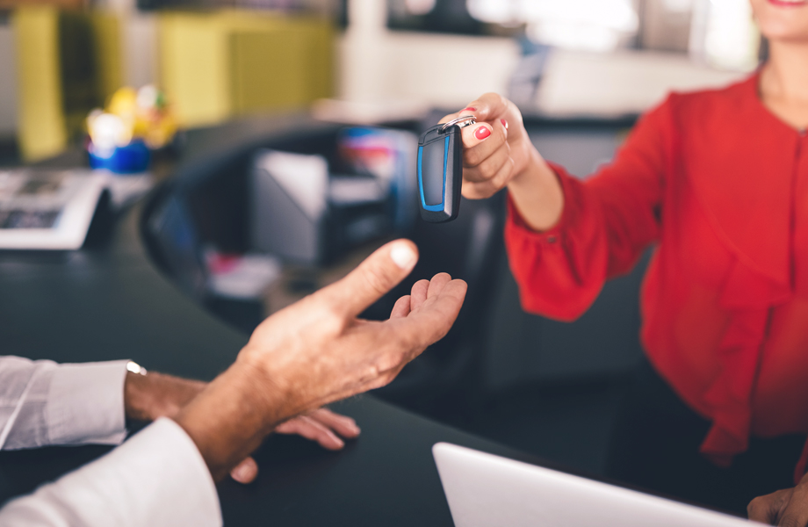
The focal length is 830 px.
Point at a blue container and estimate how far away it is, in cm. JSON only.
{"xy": [122, 158], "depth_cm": 141.4}
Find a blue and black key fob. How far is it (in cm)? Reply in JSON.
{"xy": [442, 169], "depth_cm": 64.5}
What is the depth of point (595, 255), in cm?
89.3
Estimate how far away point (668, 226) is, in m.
0.93
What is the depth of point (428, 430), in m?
0.69
